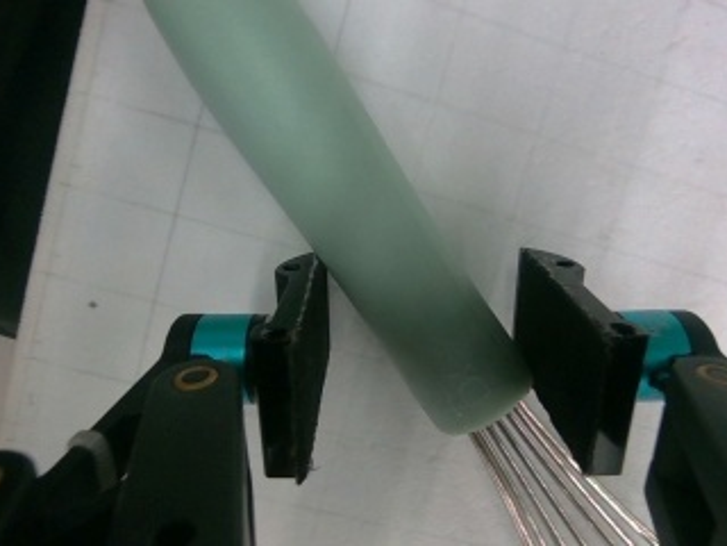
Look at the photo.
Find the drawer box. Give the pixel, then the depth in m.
The camera can't see the drawer box from here.

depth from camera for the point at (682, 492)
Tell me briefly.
From where the picture was taken, the point at (682, 492) is about 0.062 metres away.

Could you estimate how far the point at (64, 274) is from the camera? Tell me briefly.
The distance from the camera to the point at (64, 274) is 0.106 metres.

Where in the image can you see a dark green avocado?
I'd need a view that shows the dark green avocado, and this one doesn't.

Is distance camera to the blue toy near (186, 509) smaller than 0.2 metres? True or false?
No blue toy in view, so I can't say.

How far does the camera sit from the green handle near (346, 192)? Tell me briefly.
The distance from the camera to the green handle near (346, 192) is 0.090 metres.

